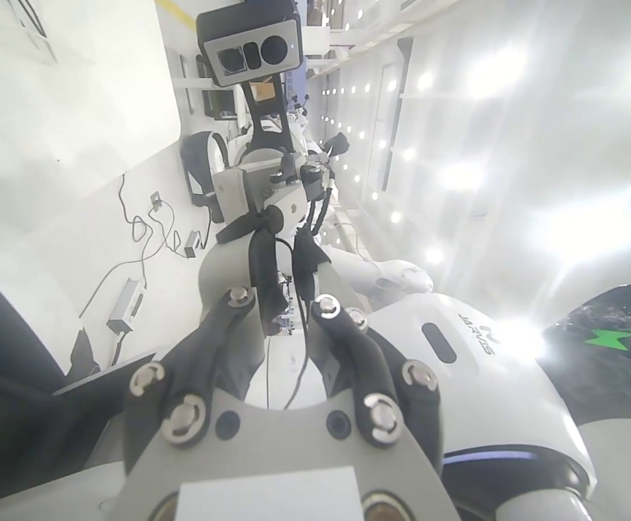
**how far between the surface at <59, 51> and the surface at <423, 46>
A. 3.12 metres B. 6.57 metres**
B

**Roughly how far is the surface at <475, 51> from the surface at <506, 478> in the actual scene?
A. 5.83 metres B. 10.20 metres**
A

**What's the length of the vector from the surface at <491, 22> to the surface at <461, 105>?
A. 0.67 metres B. 0.40 metres C. 1.13 metres**
C

